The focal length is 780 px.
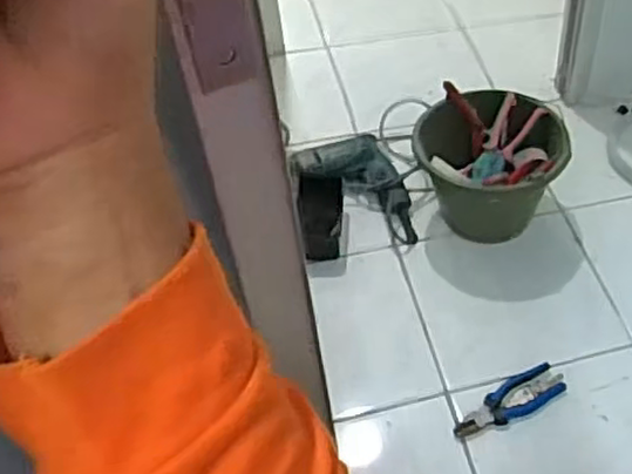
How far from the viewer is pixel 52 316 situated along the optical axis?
0.247 meters

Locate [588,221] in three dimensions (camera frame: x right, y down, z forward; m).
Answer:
(0.458, -0.028, 1.263)

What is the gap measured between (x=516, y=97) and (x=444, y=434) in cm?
56.1

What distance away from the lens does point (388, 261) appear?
4.179ft

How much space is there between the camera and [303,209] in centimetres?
129.1

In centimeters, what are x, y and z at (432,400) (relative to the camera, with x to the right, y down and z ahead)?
(16.3, 22.9, 107.9)

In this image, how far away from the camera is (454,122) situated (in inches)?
48.56

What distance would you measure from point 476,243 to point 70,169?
3.524ft

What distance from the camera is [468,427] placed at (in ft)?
3.438

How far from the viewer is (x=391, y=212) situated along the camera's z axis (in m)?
1.318

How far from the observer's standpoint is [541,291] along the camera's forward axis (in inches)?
47.37

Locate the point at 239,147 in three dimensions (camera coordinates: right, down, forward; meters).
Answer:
(-0.030, -0.038, 0.349)

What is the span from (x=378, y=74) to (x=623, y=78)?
0.521m

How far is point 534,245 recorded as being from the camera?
4.027ft

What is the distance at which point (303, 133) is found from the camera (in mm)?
1494

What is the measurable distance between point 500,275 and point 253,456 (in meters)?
1.008
